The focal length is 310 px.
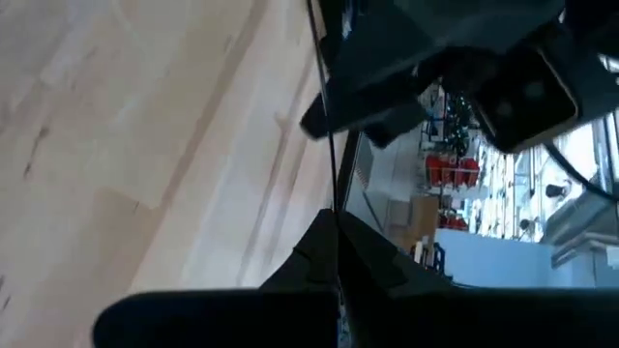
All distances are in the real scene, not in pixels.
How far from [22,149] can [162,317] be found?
0.487 feet

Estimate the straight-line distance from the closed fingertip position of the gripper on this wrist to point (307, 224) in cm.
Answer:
31.1

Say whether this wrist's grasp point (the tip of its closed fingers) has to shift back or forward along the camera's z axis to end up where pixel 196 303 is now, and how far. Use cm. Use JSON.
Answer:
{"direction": "back", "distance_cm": 7.4}

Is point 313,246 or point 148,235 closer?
point 313,246

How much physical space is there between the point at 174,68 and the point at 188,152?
5.6cm

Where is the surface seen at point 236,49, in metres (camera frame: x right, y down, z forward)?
(-0.057, -0.101, 0.254)

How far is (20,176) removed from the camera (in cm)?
13.5

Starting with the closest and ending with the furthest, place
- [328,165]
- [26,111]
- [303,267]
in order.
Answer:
[303,267] → [26,111] → [328,165]

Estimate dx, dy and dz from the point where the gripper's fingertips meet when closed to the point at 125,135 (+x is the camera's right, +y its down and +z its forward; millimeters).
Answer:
(-113, -40, 67)

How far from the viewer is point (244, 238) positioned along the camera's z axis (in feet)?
0.956

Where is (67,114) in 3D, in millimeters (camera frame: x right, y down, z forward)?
(-115, -29, 149)

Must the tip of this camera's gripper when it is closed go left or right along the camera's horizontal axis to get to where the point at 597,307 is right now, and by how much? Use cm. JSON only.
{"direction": "right", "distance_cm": 2.3}

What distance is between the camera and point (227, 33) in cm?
24.3

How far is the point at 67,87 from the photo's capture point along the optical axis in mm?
148

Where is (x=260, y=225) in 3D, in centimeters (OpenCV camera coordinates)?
(-4.6, 5.1, 31.3)

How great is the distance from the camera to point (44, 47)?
138mm

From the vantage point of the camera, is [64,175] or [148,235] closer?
[64,175]

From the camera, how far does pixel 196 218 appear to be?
233 mm

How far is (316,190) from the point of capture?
43.0 centimetres

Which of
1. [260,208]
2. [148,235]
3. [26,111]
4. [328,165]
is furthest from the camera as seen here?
[328,165]

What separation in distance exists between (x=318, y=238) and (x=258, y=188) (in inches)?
9.01

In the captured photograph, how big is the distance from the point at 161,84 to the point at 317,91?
0.769ft

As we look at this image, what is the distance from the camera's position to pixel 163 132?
19.9cm

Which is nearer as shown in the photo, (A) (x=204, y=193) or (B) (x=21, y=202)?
(B) (x=21, y=202)

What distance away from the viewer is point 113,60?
167 millimetres

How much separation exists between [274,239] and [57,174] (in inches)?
8.70

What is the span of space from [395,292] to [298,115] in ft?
1.043
